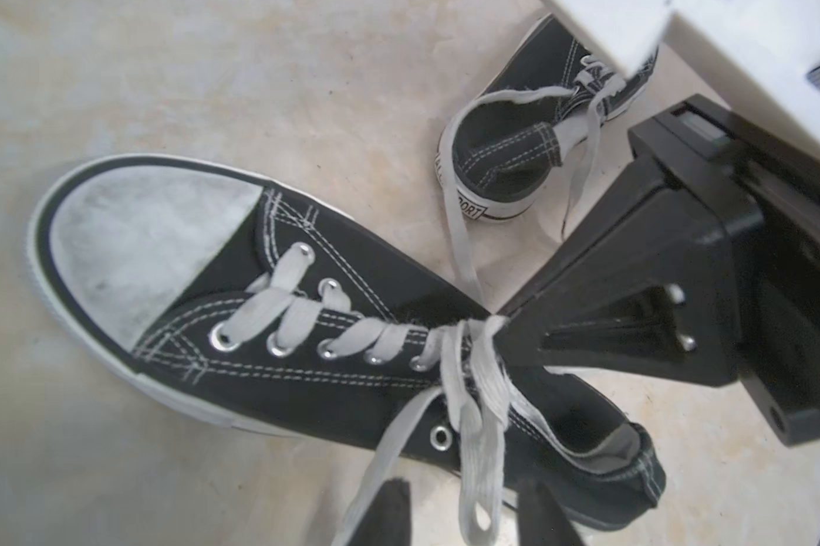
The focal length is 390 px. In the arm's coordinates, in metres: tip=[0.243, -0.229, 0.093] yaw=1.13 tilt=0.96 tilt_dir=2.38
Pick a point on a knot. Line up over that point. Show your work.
Knot: pixel (485, 368)
Spot straight below the gripper: (372, 474)
Gap right in the image: about 0.023 m
Gap up in the image: about 0.033 m
Image right, in the arm's axes = (cos(yaw), sin(yaw)) = (cos(1.13), sin(1.13)) = (0.427, 0.904)
Image up, in the arm's axes = (-sin(yaw), cos(yaw)) = (-0.904, 0.427)
Move = gap right * image right + gap up * image up = 0.023 * (0.427, 0.904) + 0.033 * (-0.904, 0.427) = (-0.020, 0.035) m
Goal = tip + move = (0.243, -0.229) + (-0.020, 0.035) = (0.223, -0.194) m
Length of the move = sqrt((-0.020)^2 + 0.035^2) = 0.040 m
Lined up before the move (within 0.02 m)? 0.040 >= 0.02, so no
